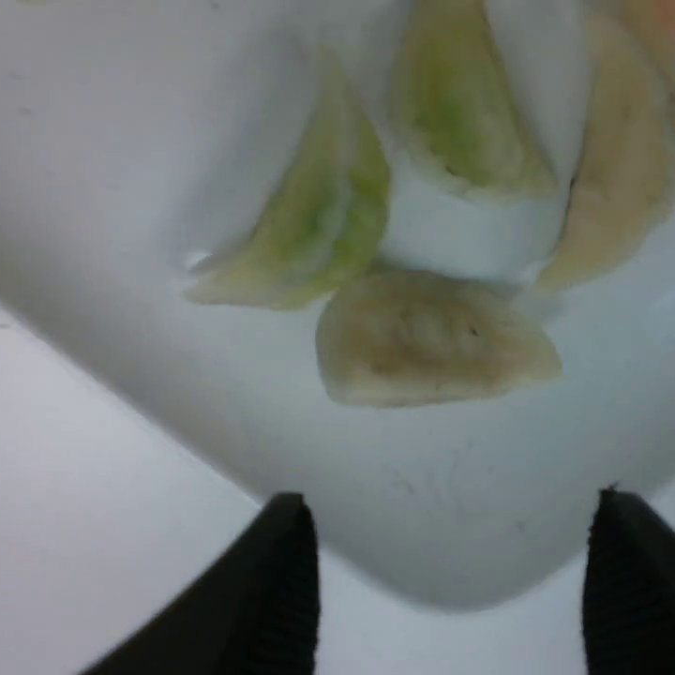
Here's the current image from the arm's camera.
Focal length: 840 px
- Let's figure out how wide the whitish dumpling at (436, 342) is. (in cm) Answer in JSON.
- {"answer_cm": 3.0}
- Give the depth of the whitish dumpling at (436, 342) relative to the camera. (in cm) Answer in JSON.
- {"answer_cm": 18.5}
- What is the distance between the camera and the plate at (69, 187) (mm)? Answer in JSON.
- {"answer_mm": 169}
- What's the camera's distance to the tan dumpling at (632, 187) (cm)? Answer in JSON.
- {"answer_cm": 18.1}
